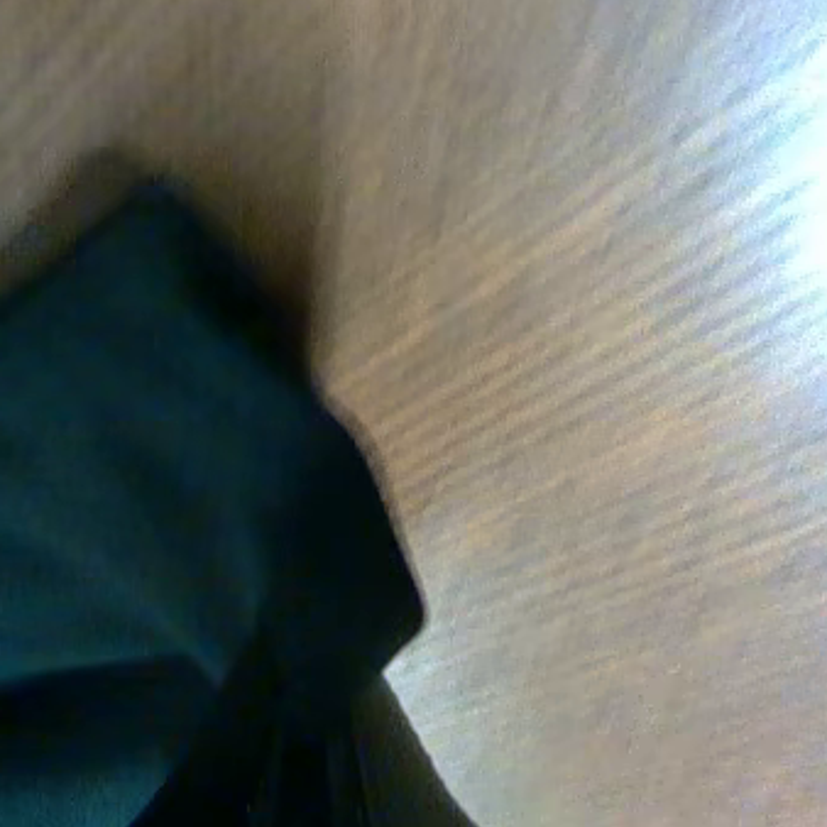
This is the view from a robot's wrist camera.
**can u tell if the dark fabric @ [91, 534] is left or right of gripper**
left

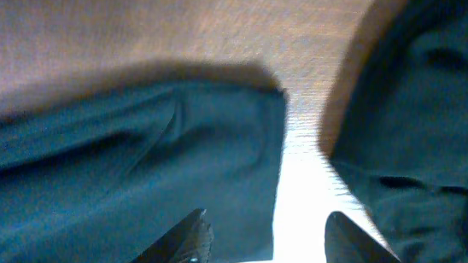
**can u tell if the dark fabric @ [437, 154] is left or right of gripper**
right

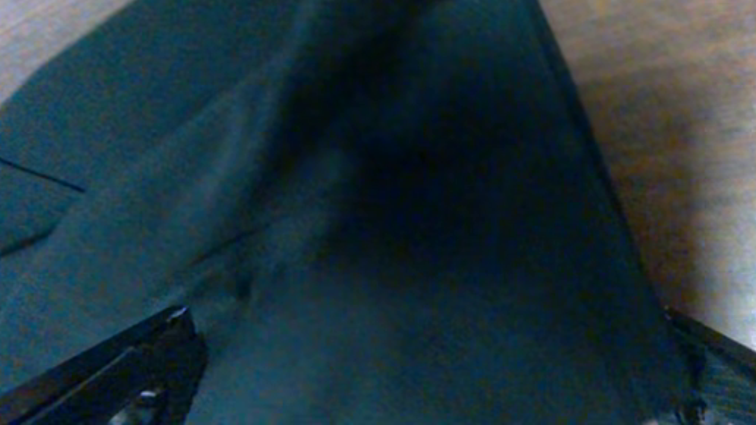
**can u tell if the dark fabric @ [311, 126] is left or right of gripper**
left

